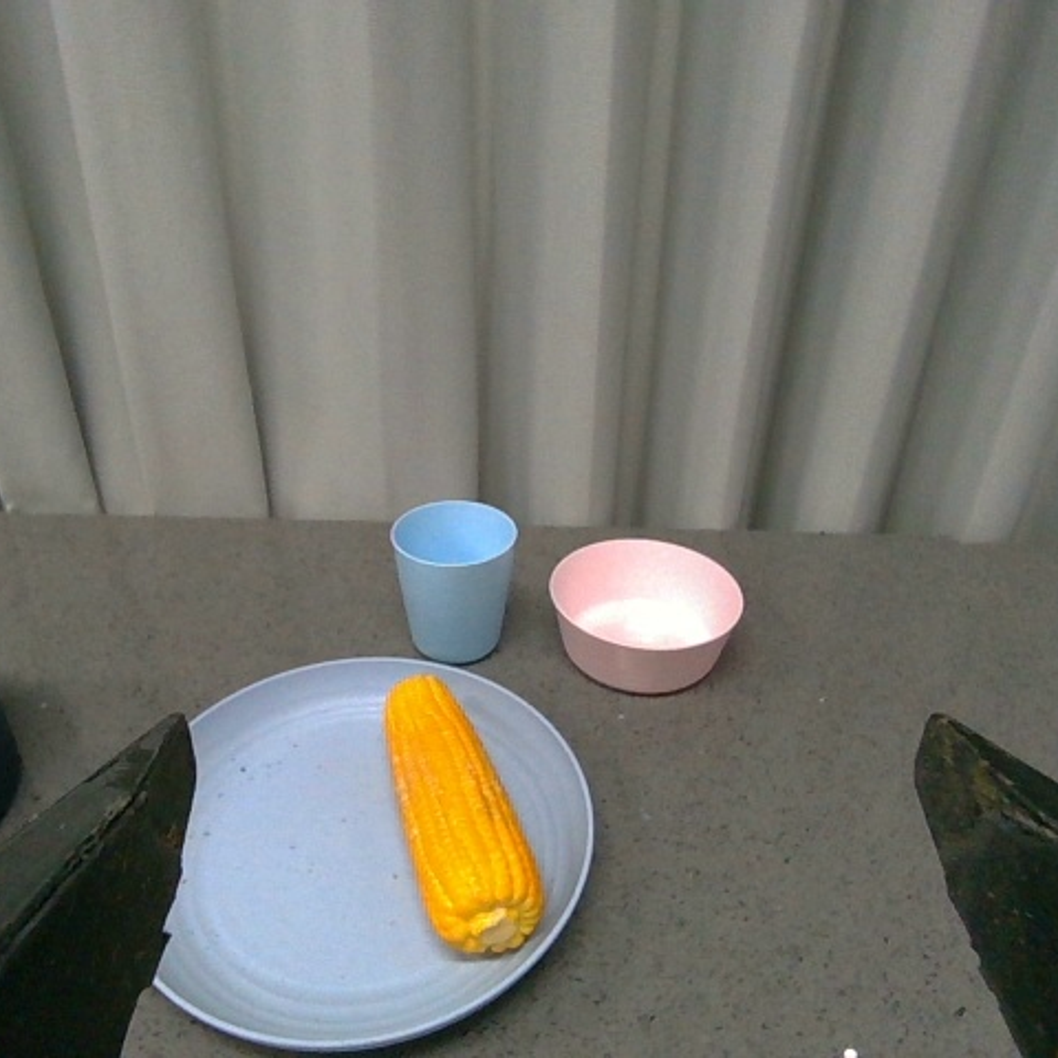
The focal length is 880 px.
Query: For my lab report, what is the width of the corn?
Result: Roughly 51 mm.
